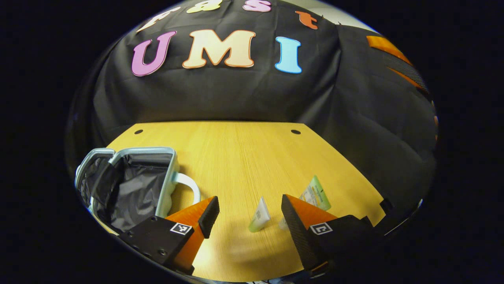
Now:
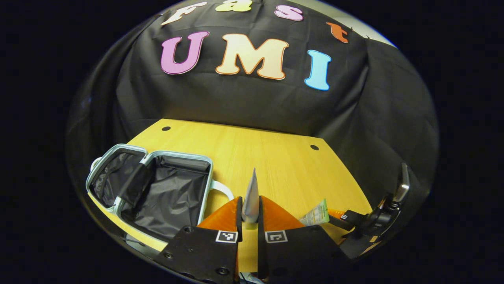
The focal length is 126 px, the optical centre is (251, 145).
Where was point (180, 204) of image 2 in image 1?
[146, 203]
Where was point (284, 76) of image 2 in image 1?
[252, 63]
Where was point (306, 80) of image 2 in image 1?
[277, 65]
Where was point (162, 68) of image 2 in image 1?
[132, 71]
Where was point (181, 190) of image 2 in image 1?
[147, 188]
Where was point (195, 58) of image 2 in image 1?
[163, 56]
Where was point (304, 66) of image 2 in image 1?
[273, 52]
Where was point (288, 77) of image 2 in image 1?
[257, 64]
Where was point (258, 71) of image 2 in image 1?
[225, 60]
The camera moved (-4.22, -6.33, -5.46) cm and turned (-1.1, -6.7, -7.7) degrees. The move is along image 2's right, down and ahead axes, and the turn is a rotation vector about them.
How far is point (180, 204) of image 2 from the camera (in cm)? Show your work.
Match in image 1: (146, 203)
Lens distortion: too large to triangulate
Depth ≈ 26.1 cm
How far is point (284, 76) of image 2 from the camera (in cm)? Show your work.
Match in image 1: (252, 63)
Lens distortion: too large to triangulate
Depth ≈ 54.8 cm
